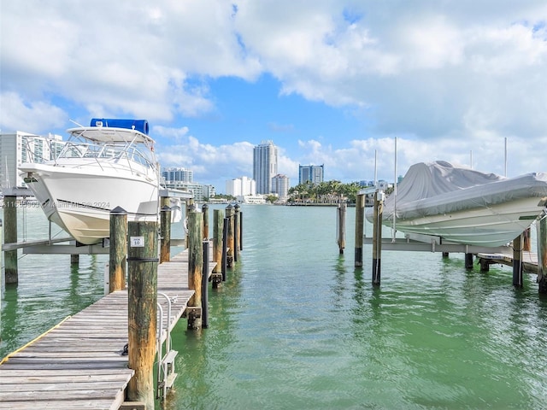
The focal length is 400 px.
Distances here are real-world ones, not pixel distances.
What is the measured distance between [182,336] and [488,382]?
18.4ft

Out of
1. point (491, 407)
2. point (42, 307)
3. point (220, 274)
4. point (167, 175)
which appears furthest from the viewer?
point (167, 175)

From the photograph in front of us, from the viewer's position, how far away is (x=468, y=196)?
10672 mm

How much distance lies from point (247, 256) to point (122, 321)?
1484 centimetres

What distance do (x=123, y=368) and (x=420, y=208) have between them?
415 inches

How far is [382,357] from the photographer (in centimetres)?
740

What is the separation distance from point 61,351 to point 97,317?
4.37 feet

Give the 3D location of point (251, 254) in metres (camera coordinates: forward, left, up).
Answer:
(21.47, 1.17, -2.67)

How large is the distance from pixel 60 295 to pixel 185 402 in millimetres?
8156

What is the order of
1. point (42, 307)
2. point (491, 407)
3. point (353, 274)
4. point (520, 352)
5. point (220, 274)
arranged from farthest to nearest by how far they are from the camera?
point (353, 274), point (220, 274), point (42, 307), point (520, 352), point (491, 407)

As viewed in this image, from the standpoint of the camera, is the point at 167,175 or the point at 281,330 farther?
the point at 167,175

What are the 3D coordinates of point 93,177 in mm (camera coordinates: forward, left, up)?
(11508, 5158, 796)

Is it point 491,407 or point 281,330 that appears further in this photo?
point 281,330

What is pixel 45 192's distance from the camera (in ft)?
36.4

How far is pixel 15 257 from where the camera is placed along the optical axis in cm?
1279

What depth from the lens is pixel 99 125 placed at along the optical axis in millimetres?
13648

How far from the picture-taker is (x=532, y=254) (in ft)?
46.4

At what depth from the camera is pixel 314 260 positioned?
19484 mm

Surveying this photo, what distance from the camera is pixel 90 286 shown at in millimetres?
13133

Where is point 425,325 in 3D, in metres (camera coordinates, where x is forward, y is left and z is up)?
(9.25, -3.50, -2.79)

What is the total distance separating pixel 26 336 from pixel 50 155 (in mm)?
5880

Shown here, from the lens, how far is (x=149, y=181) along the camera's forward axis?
13.6 m
